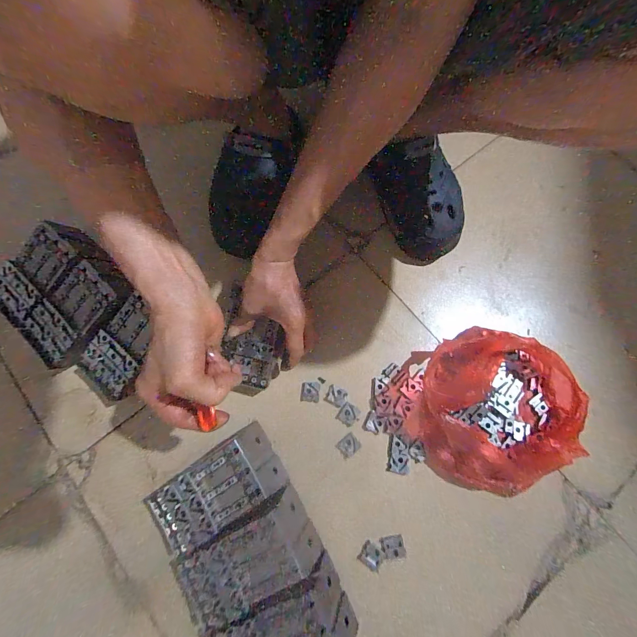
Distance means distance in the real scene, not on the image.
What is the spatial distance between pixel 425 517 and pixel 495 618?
0.441 ft

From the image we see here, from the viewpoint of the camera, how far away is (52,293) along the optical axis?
0.44 m

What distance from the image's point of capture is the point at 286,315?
1.262 ft

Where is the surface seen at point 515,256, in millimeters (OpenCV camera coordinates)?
(322, -101, 519)

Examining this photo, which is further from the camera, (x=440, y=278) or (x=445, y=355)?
(x=440, y=278)

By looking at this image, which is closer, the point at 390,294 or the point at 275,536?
the point at 275,536

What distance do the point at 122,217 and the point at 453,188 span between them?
16.96 inches

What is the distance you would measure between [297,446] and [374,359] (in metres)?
0.16

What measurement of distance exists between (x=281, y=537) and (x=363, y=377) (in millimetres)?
216

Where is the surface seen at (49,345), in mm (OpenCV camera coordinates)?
(-359, 36, 439)

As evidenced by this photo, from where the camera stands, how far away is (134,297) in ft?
1.41

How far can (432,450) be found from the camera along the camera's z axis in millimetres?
435

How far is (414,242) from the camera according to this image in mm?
493

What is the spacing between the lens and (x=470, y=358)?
430 mm

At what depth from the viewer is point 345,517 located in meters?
0.42

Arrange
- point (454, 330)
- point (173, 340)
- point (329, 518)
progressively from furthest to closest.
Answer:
point (454, 330) → point (329, 518) → point (173, 340)

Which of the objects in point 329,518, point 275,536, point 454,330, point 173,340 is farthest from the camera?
point 454,330

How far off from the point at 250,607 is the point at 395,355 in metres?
0.34

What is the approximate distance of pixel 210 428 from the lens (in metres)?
0.30

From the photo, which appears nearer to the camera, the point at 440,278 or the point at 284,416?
the point at 284,416

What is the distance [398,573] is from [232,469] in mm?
240

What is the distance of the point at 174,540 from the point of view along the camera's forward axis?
1.284ft

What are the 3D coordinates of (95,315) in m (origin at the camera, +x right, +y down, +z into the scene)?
(-0.294, -0.005, 0.433)
